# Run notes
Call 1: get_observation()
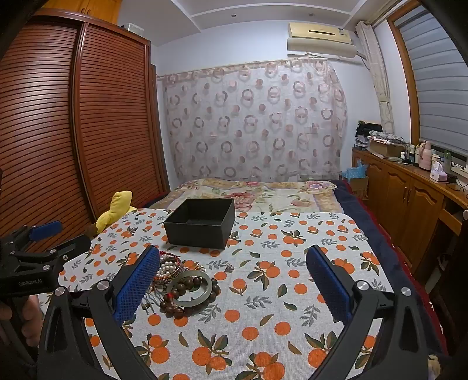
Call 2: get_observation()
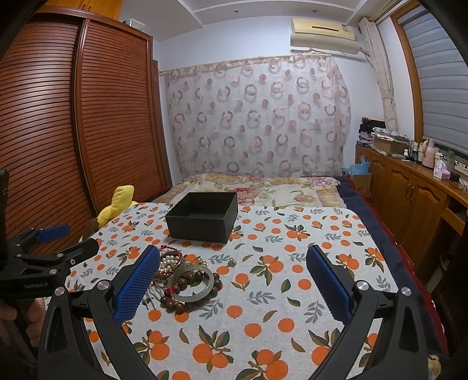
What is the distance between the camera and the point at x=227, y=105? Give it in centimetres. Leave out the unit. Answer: 201
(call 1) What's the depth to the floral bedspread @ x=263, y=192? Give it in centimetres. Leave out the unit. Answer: 138
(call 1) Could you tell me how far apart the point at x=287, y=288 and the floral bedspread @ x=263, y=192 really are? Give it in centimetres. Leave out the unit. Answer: 116
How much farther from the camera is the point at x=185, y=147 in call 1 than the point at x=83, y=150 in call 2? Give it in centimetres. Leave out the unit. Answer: 163
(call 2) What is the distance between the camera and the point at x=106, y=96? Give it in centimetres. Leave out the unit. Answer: 76
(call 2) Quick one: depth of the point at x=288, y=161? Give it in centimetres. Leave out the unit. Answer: 213
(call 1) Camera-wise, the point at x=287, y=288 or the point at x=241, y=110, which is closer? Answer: point at x=287, y=288
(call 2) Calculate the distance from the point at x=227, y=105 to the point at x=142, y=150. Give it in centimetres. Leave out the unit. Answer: 129
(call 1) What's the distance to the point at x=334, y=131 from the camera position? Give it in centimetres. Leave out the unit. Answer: 183
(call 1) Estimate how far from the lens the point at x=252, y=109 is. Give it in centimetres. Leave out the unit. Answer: 198
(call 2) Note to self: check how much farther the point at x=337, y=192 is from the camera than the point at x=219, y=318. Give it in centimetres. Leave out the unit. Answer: 95
